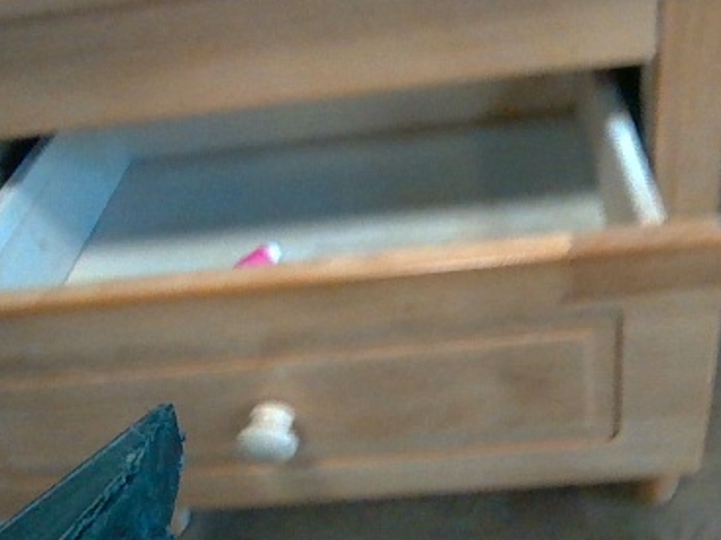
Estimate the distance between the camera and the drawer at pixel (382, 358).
The distance from the camera to the drawer at pixel (382, 358) is 319 millimetres.

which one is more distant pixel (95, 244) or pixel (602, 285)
Between pixel (95, 244) and pixel (602, 285), the more distant from the lens is pixel (95, 244).

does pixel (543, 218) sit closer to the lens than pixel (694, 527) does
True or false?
True

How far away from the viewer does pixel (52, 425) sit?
The estimated depth of pixel (52, 425) from the camera is 368 millimetres.

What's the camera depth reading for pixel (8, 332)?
The estimated depth of pixel (8, 332) from the camera is 331 millimetres.

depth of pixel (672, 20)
The estimated depth of pixel (672, 20) from the camera is 343 millimetres.

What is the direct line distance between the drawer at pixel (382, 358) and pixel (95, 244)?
The vector from the drawer at pixel (382, 358) to pixel (95, 244) has a length of 296 millimetres.

